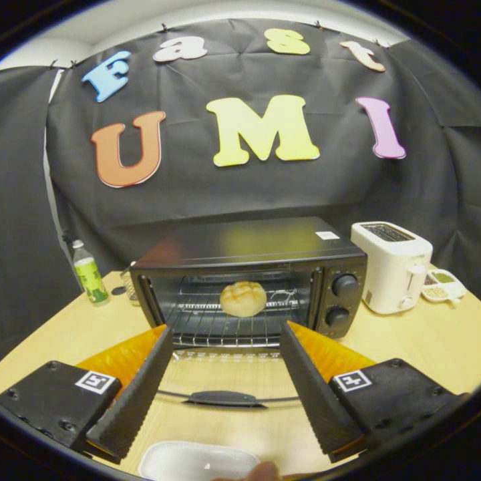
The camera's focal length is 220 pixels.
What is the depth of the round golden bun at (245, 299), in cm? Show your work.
Real span ≈ 7.0 cm
Edges: (219, 299), (266, 299)
Span in pixels = 266 − 219 = 47 px
Depth = focal length × real span / span in pixels = 220 × 7.0 / 47 = 32.8 cm
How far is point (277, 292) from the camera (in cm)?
42.5
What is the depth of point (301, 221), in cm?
40.7
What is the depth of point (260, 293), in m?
0.31
